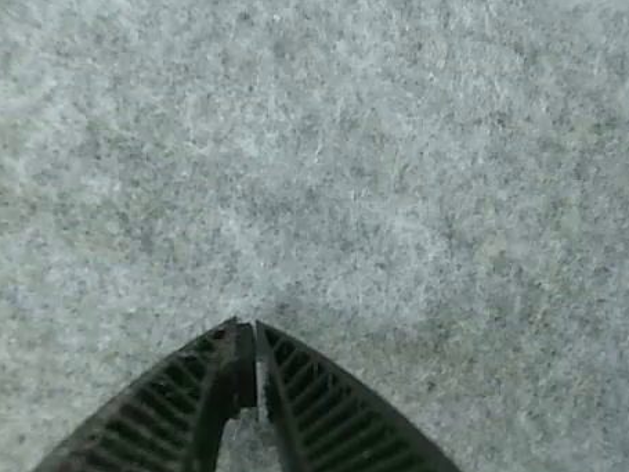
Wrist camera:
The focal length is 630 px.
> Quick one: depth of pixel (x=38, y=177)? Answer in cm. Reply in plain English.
Relative to the camera, pixel (x=38, y=177) sits at a depth of 13.0 cm.
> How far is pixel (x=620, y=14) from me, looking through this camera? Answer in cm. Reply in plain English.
Pixel (x=620, y=14) lies at roughly 15.0 cm from the camera.
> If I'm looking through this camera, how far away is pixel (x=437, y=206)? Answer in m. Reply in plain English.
The camera sees pixel (x=437, y=206) at a depth of 0.142 m.
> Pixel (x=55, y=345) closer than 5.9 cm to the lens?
No.
